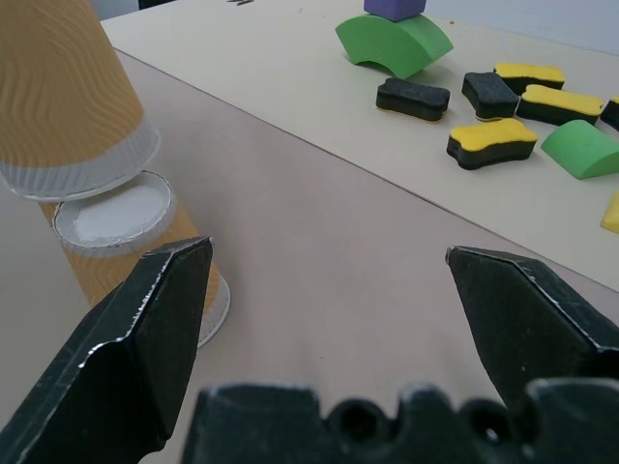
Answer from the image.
Is the point at (323, 248) nearer to the camera than the point at (506, 262), or the other way round? Format: JSON
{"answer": "point at (506, 262)"}
How far is it from the point at (161, 410) over to the point at (323, 248) (cm)? Format: JSON
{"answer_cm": 20.7}
Distance of the point at (300, 137) from the lens (cm)? Format: JSON
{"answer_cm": 37.7}
How far does the point at (175, 283) lie from the point of view of this shot (cm)? Format: JSON
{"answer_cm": 7.2}
Looking at this photo, what's the depth of the point at (343, 244) (cm)? Format: JSON
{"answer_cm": 26.9}
I want the one farther from the camera, the point at (161, 410) or the point at (217, 342). Format: JSON
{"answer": "point at (217, 342)"}
Distance of the point at (300, 137) relative to the point at (343, 244) (cm)? Format: JSON
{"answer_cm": 15.2}
